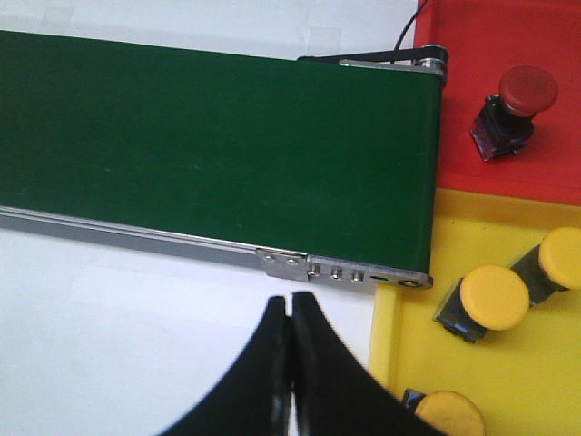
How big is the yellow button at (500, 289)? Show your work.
Real size ~ 3.7 cm
Edge pixels: (472, 318), (516, 274)
Apparent size = sqrt((516 - 472)**2 + (318 - 274)**2) = 62 px
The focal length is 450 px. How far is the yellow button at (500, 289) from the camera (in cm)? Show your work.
Distance = focal length * real size / apparent size = 450 * 3.7 / 62 = 26.9 cm
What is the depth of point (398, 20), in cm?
43.8
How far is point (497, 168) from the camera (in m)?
0.374
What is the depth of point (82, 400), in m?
0.332
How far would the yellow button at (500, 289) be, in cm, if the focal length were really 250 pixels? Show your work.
Distance = focal length * real size / apparent size = 250 * 3.7 / 62 = 14.9 cm
